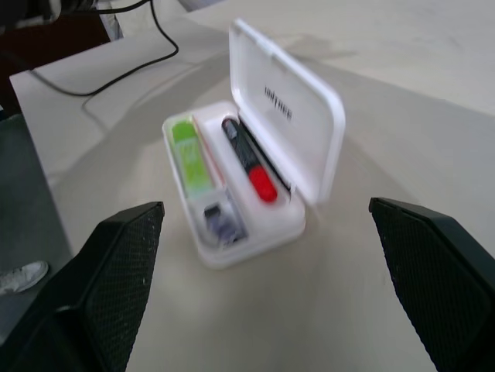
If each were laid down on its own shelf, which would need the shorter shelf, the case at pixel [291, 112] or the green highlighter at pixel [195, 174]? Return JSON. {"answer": "the green highlighter"}
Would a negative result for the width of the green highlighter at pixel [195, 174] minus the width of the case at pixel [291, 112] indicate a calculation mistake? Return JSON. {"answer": "no"}
